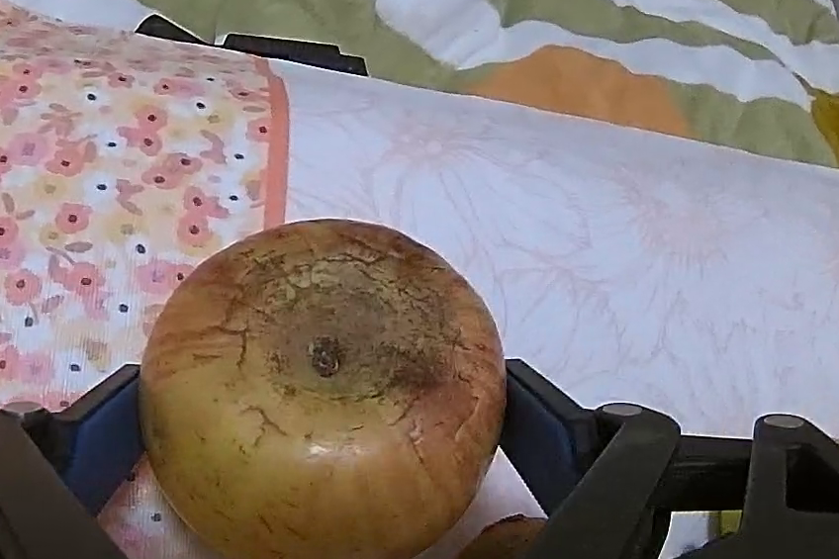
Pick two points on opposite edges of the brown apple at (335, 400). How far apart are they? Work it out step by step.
Actual size ≈ 6.4 cm
Endpoints: (140, 400), (505, 400)
Size in pixels = 505 - 140 = 365 px
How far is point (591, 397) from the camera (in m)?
0.203
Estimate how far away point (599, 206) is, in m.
0.237
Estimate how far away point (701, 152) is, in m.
0.299
